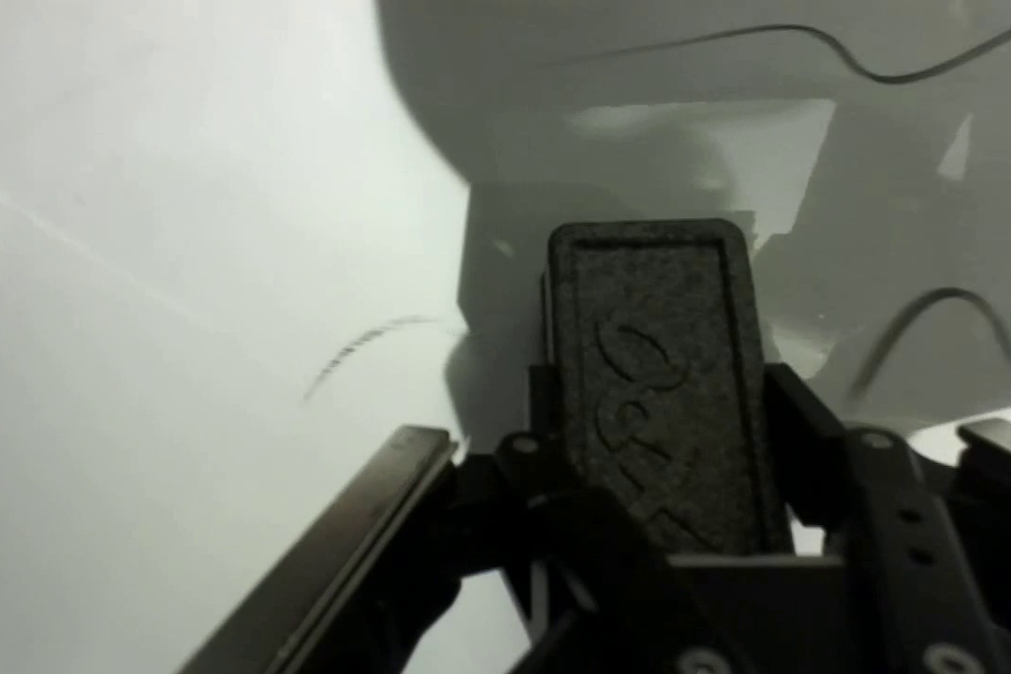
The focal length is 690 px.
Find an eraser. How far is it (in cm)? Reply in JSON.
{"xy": [660, 319], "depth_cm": 15.9}
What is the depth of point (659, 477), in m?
0.145
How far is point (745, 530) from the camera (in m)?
0.141
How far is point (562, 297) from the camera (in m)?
0.160
